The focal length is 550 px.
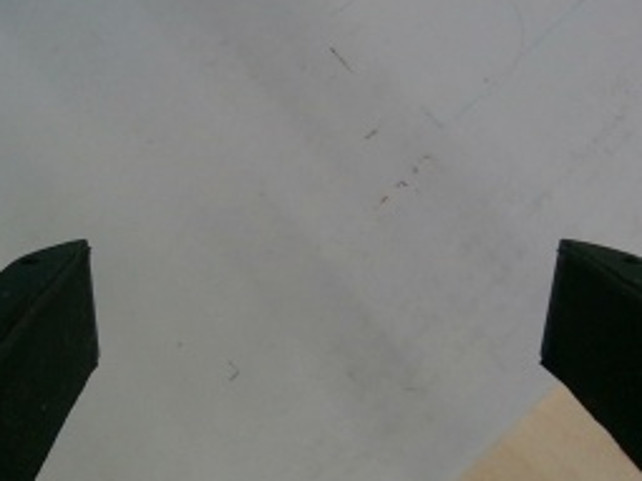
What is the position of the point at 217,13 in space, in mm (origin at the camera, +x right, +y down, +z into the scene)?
(-51, -110, 262)

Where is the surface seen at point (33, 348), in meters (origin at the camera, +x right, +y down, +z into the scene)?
(-0.039, 0.015, 0.072)

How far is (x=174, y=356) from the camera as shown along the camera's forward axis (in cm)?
24.7

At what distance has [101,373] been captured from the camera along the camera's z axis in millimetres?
243

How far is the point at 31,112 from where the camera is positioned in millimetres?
249

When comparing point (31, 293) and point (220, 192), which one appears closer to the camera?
point (31, 293)

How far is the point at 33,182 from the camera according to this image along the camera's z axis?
246 millimetres

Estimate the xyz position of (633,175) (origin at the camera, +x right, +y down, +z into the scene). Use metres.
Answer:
(0.149, -0.031, 0.276)

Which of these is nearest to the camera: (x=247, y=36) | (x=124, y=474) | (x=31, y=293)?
(x=31, y=293)

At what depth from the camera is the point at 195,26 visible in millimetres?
260

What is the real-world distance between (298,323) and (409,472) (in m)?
0.083

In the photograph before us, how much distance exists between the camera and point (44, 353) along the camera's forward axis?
75mm

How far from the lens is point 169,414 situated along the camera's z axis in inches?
9.61

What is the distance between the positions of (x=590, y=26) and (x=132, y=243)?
0.809 ft

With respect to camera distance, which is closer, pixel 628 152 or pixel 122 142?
pixel 122 142

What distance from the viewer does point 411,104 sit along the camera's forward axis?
0.879ft

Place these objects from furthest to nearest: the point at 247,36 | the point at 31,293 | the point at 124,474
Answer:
the point at 247,36, the point at 124,474, the point at 31,293

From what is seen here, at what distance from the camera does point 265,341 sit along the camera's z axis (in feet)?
0.824

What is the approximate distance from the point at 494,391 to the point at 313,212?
4.61 inches

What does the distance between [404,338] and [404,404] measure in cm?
3.0

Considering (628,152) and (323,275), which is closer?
(323,275)

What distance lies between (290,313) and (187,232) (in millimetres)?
61

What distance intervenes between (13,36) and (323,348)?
0.693ft
